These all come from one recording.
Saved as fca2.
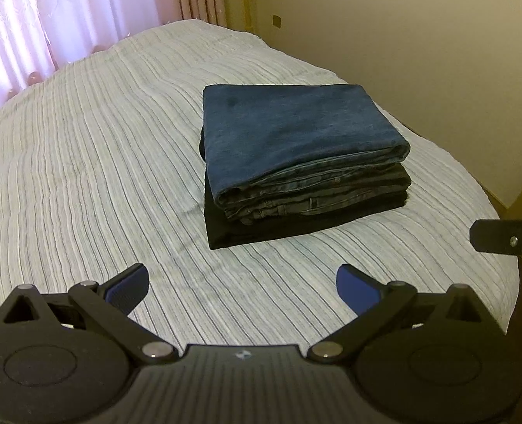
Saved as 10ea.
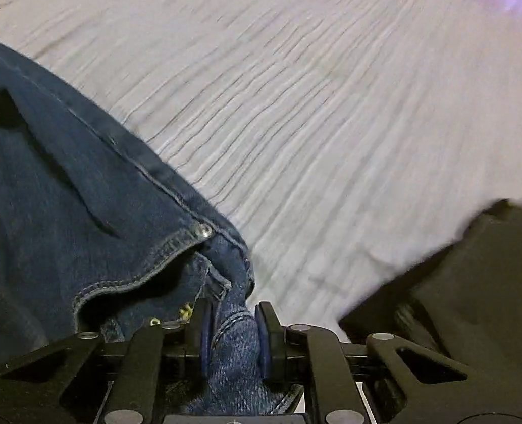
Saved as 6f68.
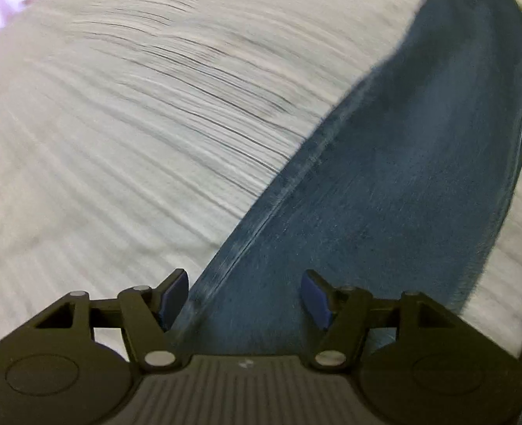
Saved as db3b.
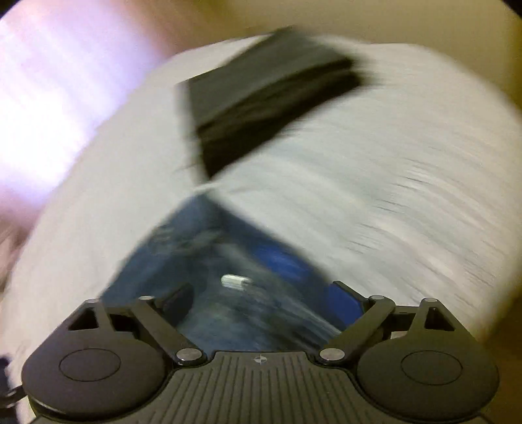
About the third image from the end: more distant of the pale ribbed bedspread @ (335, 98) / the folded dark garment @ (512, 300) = The pale ribbed bedspread
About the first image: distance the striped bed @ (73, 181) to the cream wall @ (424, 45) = 1448 mm
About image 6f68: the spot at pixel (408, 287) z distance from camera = 168 mm
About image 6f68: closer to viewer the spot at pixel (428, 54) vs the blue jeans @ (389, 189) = The blue jeans @ (389, 189)
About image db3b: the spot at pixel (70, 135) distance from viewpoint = 1137 mm
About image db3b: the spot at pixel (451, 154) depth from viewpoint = 215 mm
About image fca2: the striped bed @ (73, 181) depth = 539 mm
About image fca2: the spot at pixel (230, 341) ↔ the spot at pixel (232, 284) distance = 87 mm
